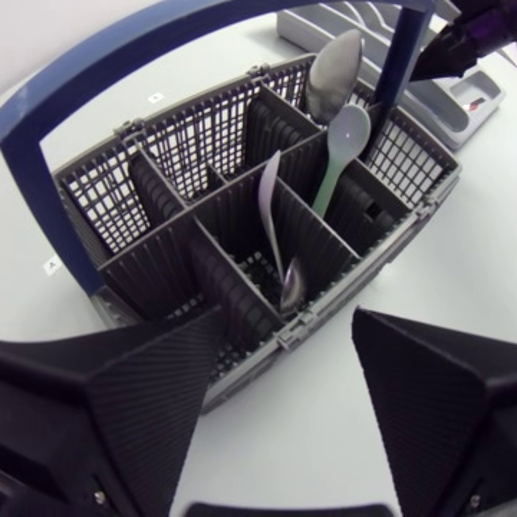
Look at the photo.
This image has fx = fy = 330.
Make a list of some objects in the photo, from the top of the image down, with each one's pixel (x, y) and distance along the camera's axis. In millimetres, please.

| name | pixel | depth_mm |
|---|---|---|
| metal spoon | [335, 69] | 122 |
| metal spoon | [349, 131] | 178 |
| metal spoon | [267, 184] | 161 |
| gray cutlery basket | [162, 208] | 169 |
| metal spoon | [292, 297] | 132 |

